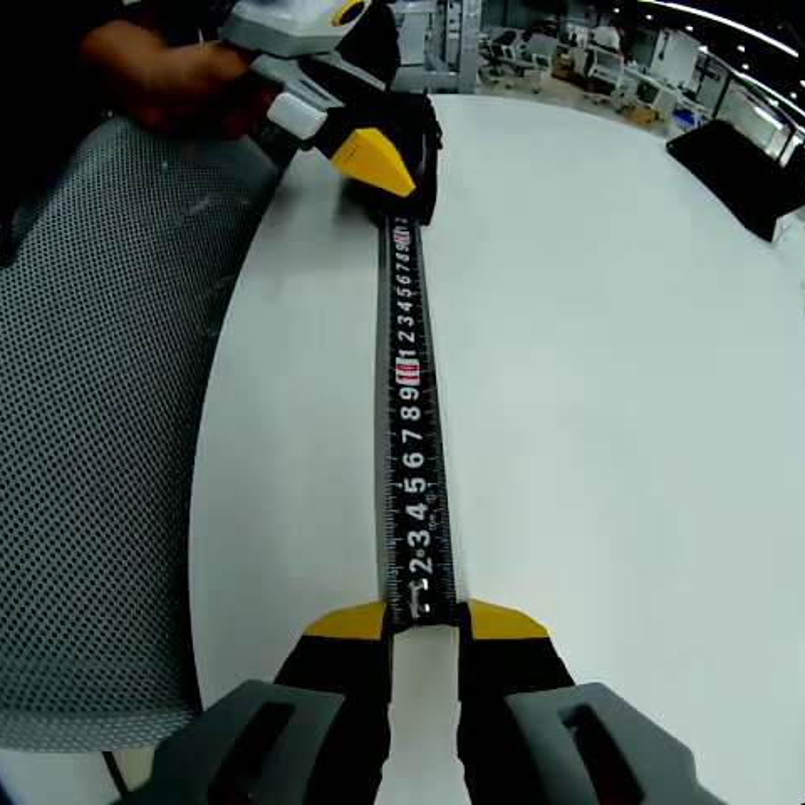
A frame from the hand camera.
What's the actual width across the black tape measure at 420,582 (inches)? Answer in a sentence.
The span of the black tape measure at 420,582 from edge to edge is 0.9 in.
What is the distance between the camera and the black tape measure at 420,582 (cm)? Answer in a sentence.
Looking through the camera, the black tape measure at 420,582 is about 10.9 cm away.
